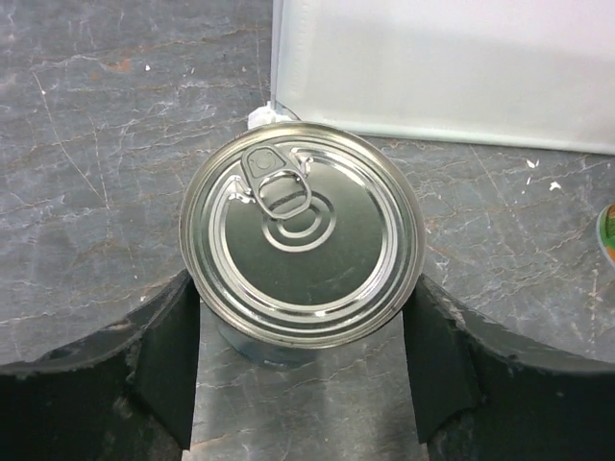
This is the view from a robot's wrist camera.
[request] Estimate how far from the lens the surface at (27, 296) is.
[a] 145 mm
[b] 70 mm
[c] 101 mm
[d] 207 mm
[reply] [d]
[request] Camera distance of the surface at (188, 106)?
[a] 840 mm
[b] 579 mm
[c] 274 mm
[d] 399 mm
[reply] [c]
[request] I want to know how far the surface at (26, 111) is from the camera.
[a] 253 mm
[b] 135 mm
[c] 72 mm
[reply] [a]
